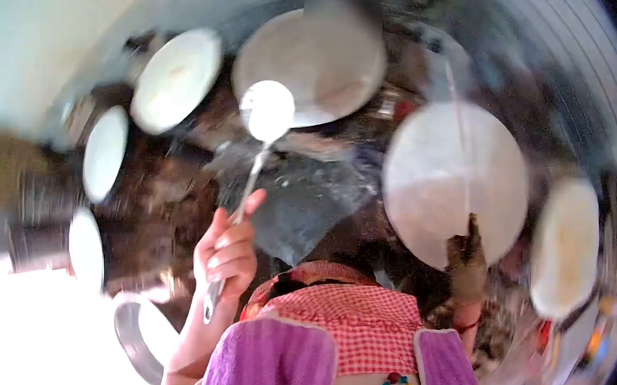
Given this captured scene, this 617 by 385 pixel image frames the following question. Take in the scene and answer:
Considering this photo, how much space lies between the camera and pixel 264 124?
0.37m

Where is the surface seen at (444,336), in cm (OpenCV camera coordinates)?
(19.6, 19.6, 25.6)

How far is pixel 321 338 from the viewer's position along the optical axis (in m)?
0.21

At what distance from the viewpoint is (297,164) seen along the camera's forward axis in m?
1.39

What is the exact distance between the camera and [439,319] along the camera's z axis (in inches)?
20.87

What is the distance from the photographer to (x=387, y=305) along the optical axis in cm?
33.8

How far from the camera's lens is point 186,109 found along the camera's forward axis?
0.62m

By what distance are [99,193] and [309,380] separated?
3.450ft

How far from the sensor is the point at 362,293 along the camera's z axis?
36.7 cm

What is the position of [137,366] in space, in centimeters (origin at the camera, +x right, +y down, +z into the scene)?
(-83.5, 89.5, 76.4)

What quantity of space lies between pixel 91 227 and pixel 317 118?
96.6cm

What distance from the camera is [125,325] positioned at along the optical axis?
2.671 ft

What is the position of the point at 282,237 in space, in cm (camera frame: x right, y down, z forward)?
(-15.1, 25.9, 139.7)

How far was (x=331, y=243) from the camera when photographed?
1.32m
